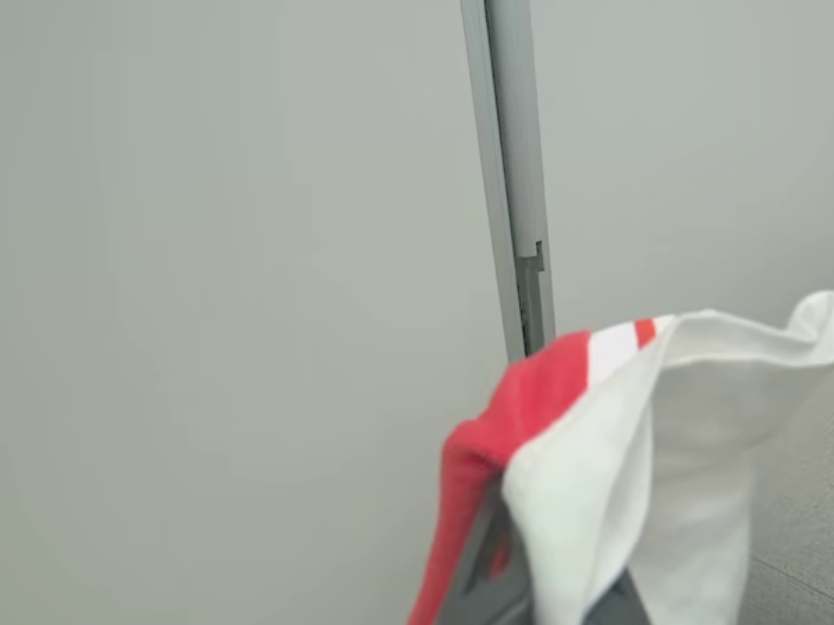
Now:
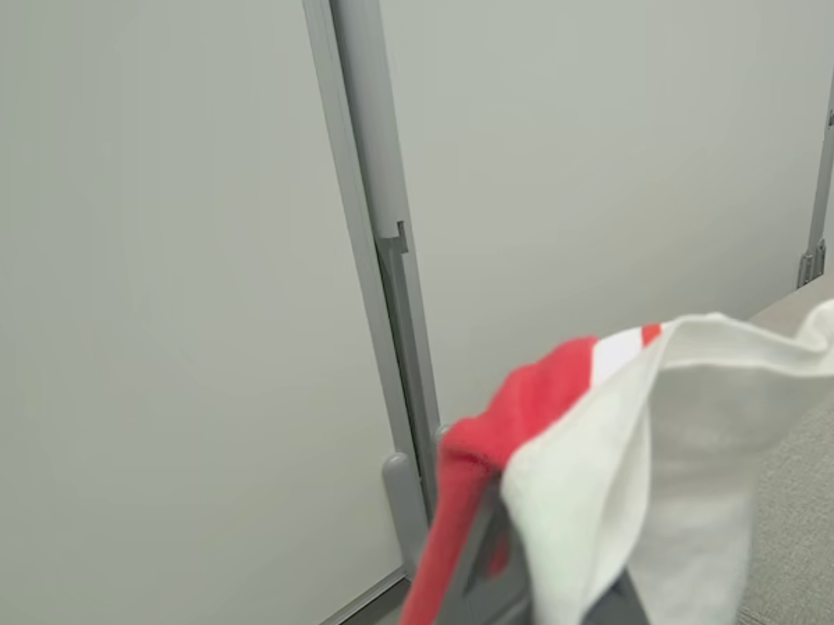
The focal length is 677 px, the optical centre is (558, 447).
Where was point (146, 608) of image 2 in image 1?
[296, 595]
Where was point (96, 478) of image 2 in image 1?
[264, 470]
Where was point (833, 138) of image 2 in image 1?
out of view
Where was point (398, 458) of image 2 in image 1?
hidden
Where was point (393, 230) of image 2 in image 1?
[531, 249]
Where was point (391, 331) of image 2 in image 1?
[525, 347]
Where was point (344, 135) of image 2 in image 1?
[495, 161]
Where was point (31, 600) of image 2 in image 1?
[201, 579]
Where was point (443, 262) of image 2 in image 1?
[576, 281]
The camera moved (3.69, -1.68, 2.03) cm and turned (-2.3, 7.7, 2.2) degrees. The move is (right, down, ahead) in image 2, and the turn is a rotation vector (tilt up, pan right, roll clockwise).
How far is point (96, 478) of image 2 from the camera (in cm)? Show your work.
In image 1: (264, 470)
Lens distortion: too large to triangulate
Estimated depth: about 55.6 cm
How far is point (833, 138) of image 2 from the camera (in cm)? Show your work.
In image 1: out of view, so can't triangulate
Estimated depth: about 138.7 cm
